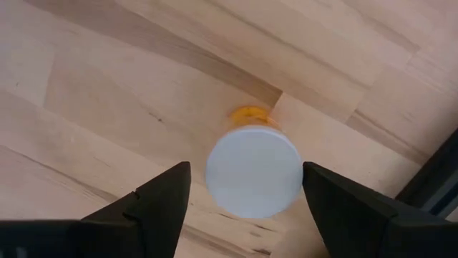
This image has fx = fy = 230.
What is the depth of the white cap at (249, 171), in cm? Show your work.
Actual size ≈ 4.2 cm
Opposite edges: (206, 171), (302, 171)
Size in pixels = 302 − 206 = 96 px
Distance from the camera = focal length × actual size ÷ size in pixels = 230 × 4.2 ÷ 96 = 10.1 cm
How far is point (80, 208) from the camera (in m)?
0.20
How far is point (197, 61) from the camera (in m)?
0.16
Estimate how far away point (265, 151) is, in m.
0.10
